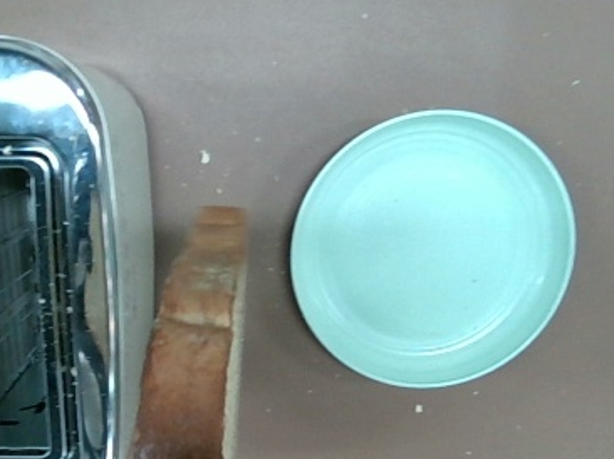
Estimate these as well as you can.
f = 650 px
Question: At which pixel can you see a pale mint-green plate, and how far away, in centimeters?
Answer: <433, 248>, 48.7 centimeters

